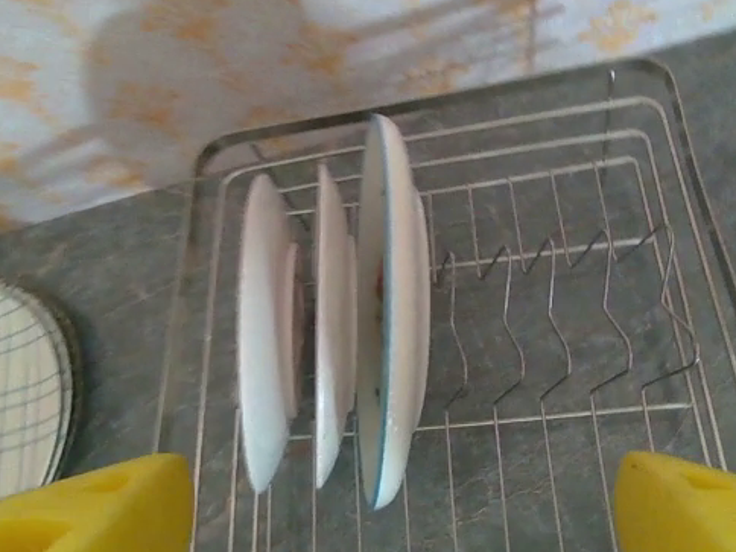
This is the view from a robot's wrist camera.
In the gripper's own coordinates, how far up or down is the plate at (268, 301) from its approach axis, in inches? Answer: down 2.7 in
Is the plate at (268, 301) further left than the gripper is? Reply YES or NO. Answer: YES
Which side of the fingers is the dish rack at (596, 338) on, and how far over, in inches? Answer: right 5.2 in
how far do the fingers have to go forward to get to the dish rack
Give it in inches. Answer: ~10.5 in
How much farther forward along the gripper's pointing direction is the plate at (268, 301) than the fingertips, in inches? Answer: ~6.8 in
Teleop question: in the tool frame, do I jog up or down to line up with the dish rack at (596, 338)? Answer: down
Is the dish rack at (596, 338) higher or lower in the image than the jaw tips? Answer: higher
